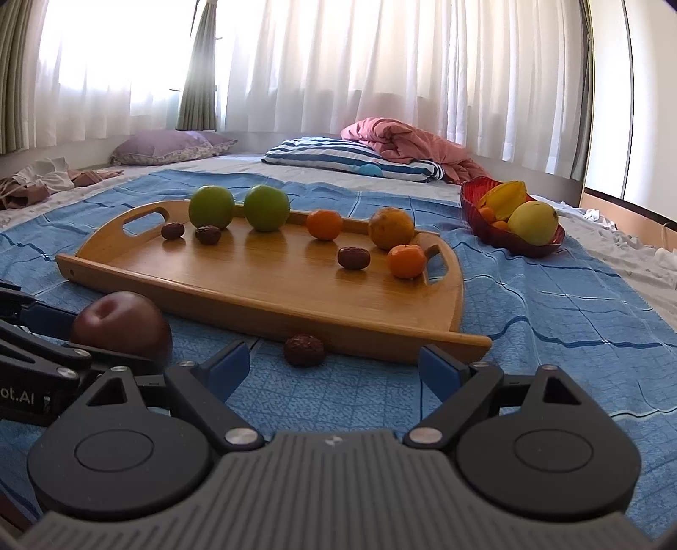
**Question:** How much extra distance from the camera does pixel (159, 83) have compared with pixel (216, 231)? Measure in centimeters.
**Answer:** 97.9 cm

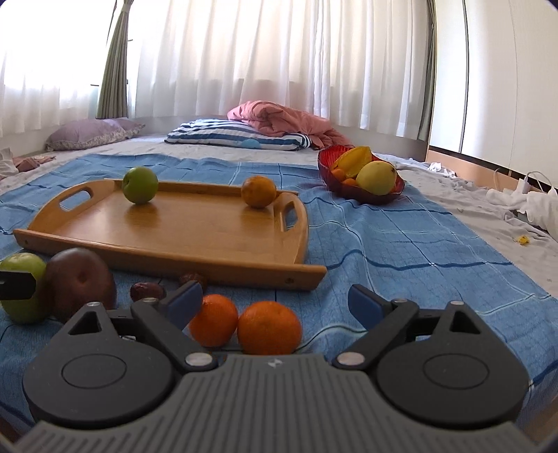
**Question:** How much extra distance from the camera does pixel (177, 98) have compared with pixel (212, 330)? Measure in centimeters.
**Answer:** 143.4 cm

